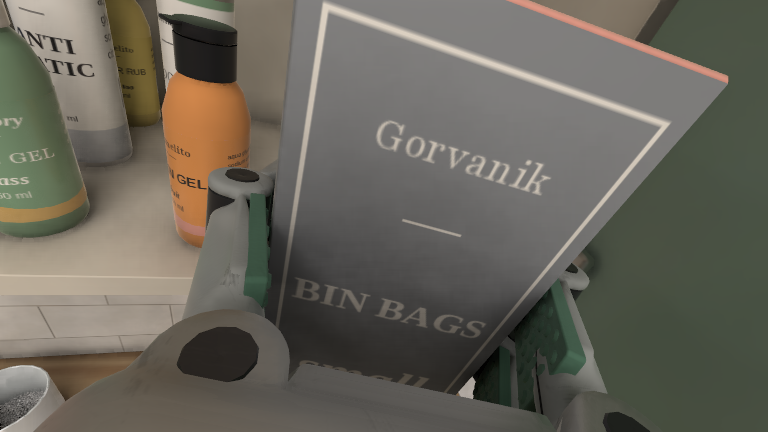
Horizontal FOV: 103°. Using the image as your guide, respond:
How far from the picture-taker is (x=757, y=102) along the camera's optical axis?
0.114 m

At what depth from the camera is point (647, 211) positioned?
144mm

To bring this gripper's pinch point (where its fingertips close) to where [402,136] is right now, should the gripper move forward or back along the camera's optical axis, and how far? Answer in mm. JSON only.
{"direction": "back", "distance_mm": 73}

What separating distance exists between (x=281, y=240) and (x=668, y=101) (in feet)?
0.253

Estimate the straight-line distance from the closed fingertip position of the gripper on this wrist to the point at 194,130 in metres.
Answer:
0.130

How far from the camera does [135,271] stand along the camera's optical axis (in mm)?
196

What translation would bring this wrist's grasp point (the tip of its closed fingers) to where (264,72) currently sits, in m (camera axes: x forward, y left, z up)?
(0.266, 0.155, 0.196)

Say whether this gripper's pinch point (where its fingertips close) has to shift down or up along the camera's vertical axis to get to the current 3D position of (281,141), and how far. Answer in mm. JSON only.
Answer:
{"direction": "up", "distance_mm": 24}

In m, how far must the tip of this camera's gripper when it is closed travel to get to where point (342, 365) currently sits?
0.051

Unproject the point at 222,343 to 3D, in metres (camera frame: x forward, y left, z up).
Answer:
(0.037, 0.019, -0.015)

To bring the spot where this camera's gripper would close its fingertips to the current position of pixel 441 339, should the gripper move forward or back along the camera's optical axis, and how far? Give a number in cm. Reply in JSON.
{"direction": "back", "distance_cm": 4.0}

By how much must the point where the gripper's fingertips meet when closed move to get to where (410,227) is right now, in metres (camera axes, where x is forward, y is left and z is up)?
(-0.062, -0.005, 0.008)

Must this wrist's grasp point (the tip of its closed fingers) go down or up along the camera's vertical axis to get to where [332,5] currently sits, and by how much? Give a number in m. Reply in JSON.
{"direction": "up", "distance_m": 0.041}

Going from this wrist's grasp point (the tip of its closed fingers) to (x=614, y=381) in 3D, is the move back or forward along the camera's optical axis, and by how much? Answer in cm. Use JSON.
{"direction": "forward", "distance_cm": 1.8}

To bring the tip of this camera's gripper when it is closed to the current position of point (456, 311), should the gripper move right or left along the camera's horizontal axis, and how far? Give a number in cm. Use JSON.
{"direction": "right", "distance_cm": 1.8}

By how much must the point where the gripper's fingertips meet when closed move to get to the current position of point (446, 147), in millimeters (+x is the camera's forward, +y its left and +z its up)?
(-73, -10, 23)

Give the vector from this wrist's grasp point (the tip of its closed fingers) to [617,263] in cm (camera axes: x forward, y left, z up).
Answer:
(2.5, -11.6, -1.4)

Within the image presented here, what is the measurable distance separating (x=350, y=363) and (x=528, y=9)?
9.9 cm

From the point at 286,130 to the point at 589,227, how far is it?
64 mm

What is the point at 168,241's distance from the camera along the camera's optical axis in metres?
0.222
